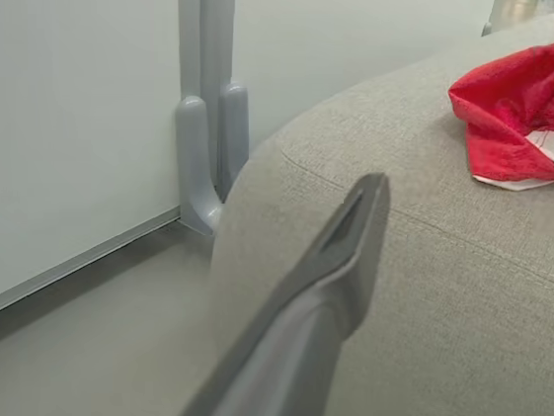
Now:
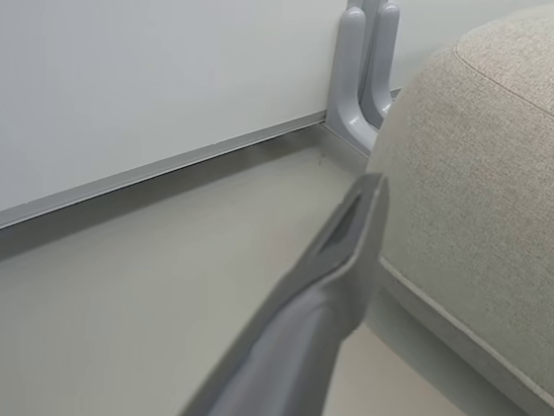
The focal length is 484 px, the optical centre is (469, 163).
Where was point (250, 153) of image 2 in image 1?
[103, 266]
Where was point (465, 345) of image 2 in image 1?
out of view
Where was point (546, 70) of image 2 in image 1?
[369, 154]
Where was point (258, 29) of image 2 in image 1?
[76, 140]
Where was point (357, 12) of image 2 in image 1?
[195, 101]
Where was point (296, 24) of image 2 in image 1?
[124, 126]
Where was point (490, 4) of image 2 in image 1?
[354, 63]
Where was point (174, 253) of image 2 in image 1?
[13, 403]
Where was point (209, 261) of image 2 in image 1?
[56, 404]
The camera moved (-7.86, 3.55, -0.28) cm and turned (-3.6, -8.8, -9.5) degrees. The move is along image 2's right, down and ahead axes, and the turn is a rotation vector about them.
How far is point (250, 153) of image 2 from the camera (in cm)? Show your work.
Match in image 1: (103, 266)
Lens distortion: too large to triangulate
Depth by eye ≈ 70.0 cm
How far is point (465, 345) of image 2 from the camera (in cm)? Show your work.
Match in image 1: out of view, so can't triangulate
Depth by eye ≈ 45.6 cm
